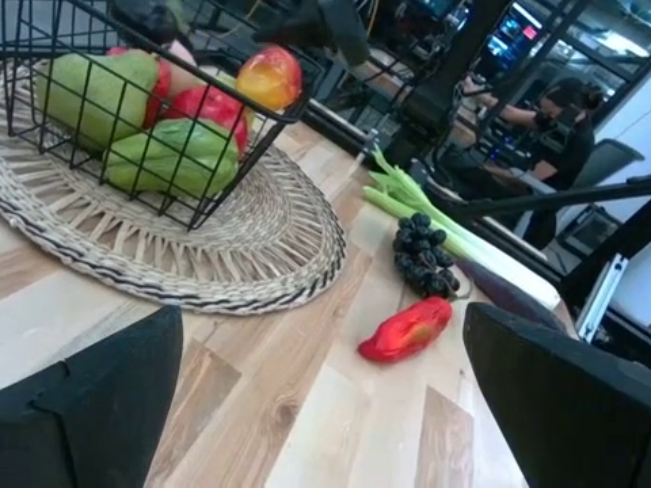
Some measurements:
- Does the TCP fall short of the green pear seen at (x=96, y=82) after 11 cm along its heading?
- yes
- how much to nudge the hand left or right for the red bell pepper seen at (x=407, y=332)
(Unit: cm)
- right by 9.0 cm
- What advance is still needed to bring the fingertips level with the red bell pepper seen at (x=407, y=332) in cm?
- about 21.6 cm
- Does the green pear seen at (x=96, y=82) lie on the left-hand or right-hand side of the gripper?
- left
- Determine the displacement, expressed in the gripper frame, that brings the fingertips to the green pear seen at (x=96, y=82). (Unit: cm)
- left by 15.5 cm / up by 6.1 cm / forward by 26.1 cm
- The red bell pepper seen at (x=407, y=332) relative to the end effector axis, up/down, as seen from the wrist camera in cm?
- down by 13.1 cm
